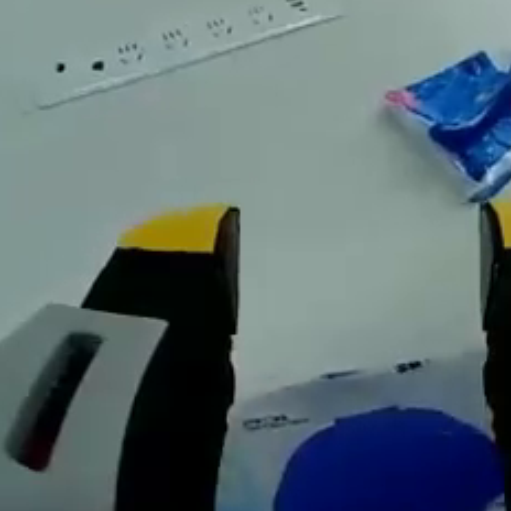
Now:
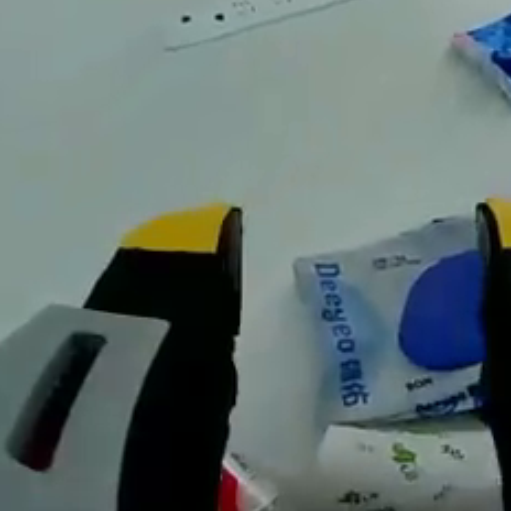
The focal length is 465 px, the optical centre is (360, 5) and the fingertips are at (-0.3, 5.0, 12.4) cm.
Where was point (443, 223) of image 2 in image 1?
[342, 378]
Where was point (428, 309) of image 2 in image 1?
[309, 485]
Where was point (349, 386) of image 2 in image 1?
out of view
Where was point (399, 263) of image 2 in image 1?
[279, 423]
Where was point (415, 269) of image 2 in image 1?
[299, 432]
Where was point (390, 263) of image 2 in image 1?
[266, 422]
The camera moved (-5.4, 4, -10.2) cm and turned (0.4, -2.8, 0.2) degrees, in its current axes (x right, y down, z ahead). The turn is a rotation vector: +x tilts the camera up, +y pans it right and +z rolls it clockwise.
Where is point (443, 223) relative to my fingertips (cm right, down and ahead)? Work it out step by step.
Same point in image 1: (342, 378)
Lens distortion: too large to triangulate
Estimated depth ≈ 27.0 cm
Right of the camera ≈ 5.3 cm
Down from the camera ≈ 13.9 cm
Offset = (right, down, depth) - fingertips = (5.3, 13.9, 27.0) - (-0.3, 5.0, 12.4) = (5.6, 8.9, 14.6) cm
Between the fingers? no
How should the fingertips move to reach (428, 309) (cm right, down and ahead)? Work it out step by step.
Same point in image 1: (309, 485)
Lens distortion: too large to triangulate
Estimated depth ≈ 22.2 cm
Right of the camera ≈ 3.9 cm
Down from the camera ≈ 17.3 cm
Offset = (right, down, depth) - fingertips = (3.9, 17.3, 22.2) - (-0.3, 5.0, 12.4) = (4.2, 12.3, 9.8) cm
Between the fingers? no
